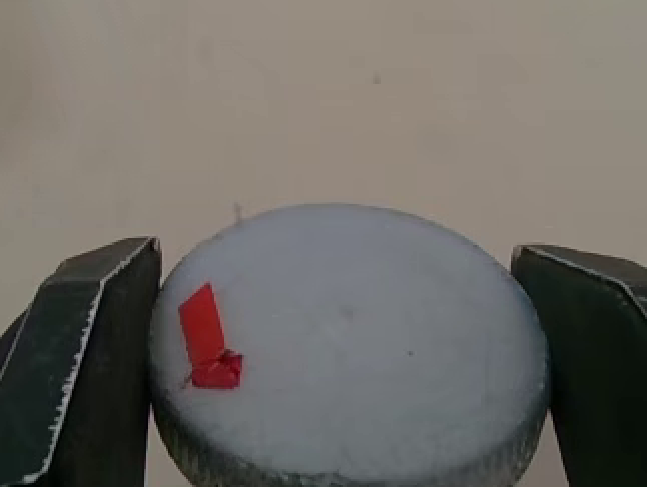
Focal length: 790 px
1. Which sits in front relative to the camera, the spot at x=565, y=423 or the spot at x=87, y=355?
the spot at x=87, y=355
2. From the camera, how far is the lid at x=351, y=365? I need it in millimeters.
84 mm
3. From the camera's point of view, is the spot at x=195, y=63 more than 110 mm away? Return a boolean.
true
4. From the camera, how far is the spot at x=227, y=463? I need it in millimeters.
76 mm
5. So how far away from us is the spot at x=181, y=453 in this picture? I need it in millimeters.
82 mm
